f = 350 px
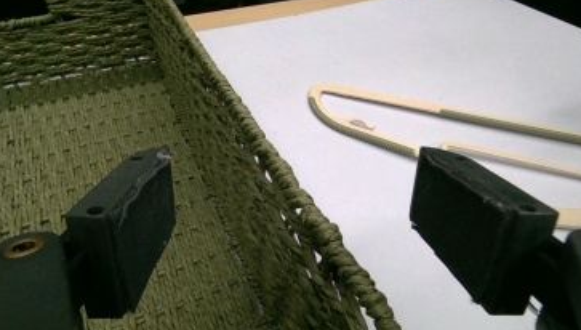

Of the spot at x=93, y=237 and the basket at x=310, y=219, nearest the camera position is the spot at x=93, y=237.
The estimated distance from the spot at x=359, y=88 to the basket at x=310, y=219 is 29.8 centimetres.
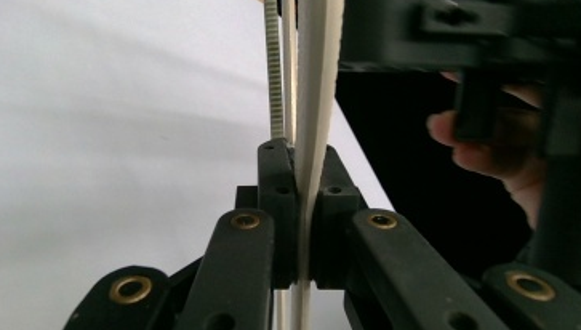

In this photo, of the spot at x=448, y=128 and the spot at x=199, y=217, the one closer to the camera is the spot at x=448, y=128.
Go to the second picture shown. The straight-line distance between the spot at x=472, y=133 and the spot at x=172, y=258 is 16.7 centimetres.
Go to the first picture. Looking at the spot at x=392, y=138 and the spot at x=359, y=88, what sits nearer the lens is the spot at x=392, y=138.
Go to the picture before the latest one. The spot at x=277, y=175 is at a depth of 13.4 centimetres.
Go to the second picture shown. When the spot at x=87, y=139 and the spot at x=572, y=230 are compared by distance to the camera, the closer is the spot at x=572, y=230.
